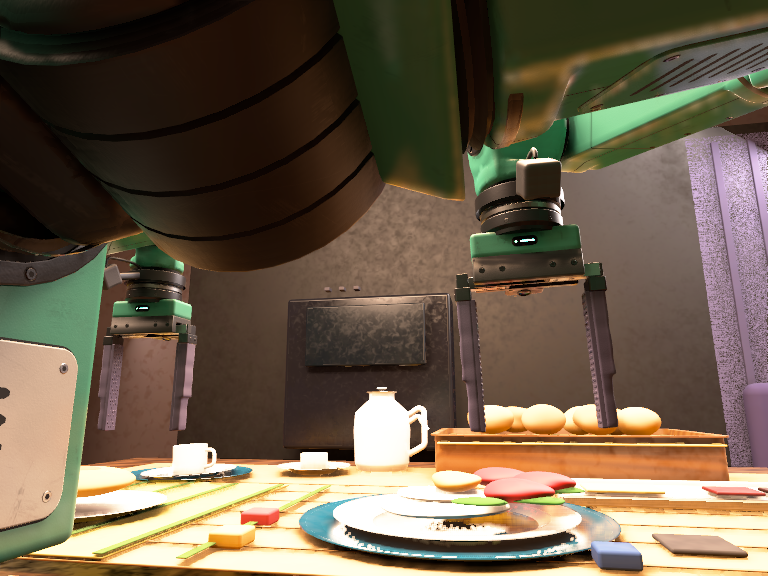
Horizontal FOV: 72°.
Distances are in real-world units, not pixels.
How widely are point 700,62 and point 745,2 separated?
0.099 ft

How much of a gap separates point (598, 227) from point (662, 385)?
0.893 meters

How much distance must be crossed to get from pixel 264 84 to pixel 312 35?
0.015 metres

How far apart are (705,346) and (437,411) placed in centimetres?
140.6

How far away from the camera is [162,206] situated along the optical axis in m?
0.136

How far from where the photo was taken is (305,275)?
3174 mm

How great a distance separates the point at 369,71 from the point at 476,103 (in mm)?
28

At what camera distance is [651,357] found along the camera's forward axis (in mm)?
2706

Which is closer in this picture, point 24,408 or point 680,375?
point 24,408

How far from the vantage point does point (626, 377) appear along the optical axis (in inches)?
106.62

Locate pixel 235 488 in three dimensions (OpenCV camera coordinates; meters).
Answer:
(-0.384, 0.519, 1.357)

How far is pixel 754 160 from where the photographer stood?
2.808 meters

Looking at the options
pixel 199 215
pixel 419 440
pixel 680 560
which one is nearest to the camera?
pixel 199 215

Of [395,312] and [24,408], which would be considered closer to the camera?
[24,408]

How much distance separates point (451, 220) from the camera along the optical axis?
3073mm

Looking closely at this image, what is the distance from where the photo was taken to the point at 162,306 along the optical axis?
612 mm

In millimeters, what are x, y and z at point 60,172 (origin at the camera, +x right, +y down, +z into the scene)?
(-97, -35, 157)

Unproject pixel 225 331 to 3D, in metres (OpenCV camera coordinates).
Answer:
(-0.965, 0.265, 3.194)

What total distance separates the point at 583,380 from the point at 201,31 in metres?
2.906

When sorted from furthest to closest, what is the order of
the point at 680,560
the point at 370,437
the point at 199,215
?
the point at 370,437 > the point at 680,560 > the point at 199,215

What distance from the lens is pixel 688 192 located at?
9.352 ft

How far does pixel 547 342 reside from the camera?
9.254 ft

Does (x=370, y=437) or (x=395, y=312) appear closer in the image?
(x=370, y=437)
